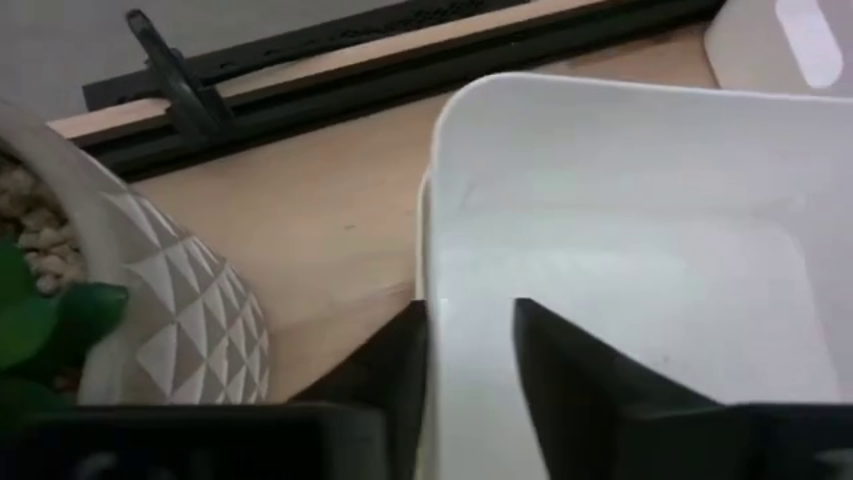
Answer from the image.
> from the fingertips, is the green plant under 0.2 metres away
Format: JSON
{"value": true}
